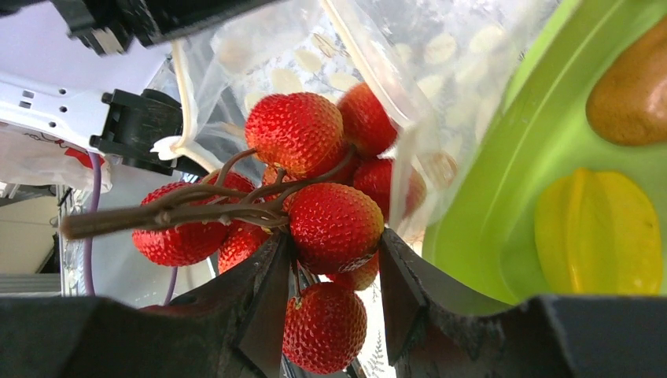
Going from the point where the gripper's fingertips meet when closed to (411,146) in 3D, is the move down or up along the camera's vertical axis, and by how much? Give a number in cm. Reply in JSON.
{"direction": "up", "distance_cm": 3.9}

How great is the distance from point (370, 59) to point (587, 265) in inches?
6.32

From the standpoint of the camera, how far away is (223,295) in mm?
75

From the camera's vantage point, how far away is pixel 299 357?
0.13 meters

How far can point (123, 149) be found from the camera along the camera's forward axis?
354 mm

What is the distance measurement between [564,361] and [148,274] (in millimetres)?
608

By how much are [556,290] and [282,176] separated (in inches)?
6.86

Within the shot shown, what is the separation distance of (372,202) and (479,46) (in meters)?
0.24

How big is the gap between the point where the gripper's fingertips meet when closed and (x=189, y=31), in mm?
113

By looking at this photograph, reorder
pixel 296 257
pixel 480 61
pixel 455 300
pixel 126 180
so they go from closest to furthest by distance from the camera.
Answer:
pixel 455 300
pixel 296 257
pixel 480 61
pixel 126 180

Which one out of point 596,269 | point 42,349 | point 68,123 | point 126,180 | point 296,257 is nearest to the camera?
point 42,349

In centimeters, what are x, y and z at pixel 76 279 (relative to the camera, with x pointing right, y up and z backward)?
(-52.5, -17.6, -67.9)

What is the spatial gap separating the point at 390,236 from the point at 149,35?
13.3cm

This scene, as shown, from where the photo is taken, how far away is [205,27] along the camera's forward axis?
157mm

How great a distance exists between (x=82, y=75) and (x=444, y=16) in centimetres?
62.4

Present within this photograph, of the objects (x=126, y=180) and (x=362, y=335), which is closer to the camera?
(x=362, y=335)

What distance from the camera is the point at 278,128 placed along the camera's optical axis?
0.462 ft

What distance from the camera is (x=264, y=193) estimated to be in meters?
0.14

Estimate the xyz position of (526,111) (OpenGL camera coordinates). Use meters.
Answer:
(0.121, 0.052, -0.215)

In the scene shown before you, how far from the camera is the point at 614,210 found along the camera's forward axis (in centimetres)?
18.7

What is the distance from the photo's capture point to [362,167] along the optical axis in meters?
0.17

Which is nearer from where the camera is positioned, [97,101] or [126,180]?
[97,101]

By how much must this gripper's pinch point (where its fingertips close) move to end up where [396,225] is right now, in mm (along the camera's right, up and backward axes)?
(30, 2, -16)

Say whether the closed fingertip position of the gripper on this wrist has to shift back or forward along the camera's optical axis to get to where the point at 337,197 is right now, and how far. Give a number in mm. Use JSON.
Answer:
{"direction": "back", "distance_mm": 19}

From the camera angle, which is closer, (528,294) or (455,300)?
(455,300)

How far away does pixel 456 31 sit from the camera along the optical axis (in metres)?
0.31

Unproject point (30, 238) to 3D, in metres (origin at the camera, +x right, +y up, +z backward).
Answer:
(-2.136, -0.315, -2.344)
